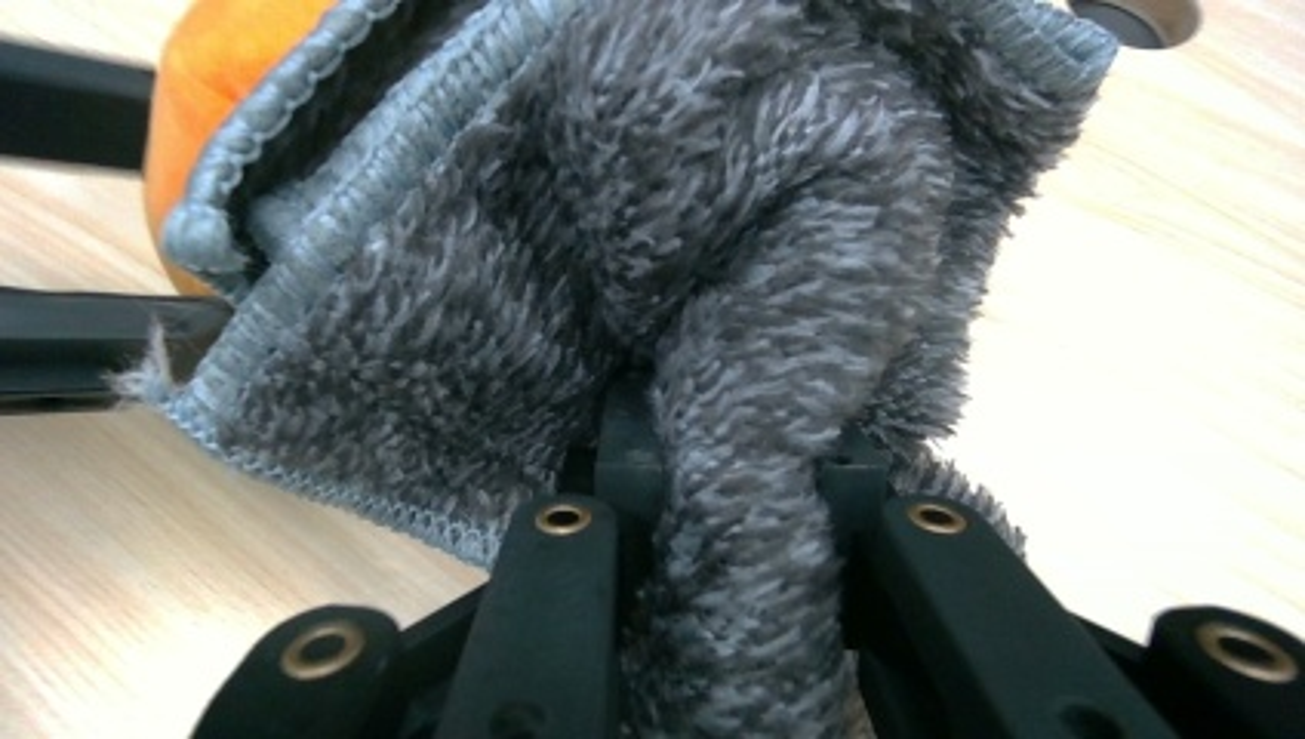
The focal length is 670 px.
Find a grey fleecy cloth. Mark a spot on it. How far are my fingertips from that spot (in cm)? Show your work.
Where the fingertips would meet: at (704, 408), depth ≈ 11.2 cm
Grey fleecy cloth: at (690, 189), depth ≈ 7.7 cm
Ahead = object depth - fingertip depth = 7.7 - 11.2 = -3.5 cm
Right of the fingertips ≈ -0.4 cm
Down from the fingertips ≈ -2.7 cm
Distance = √(ahead² + right² + down²) = √((-3.5)² + (-0.4)² + (-2.7)²) = 4.4 cm
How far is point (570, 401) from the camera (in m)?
0.097
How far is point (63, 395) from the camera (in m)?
0.113
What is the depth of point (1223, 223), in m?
0.213
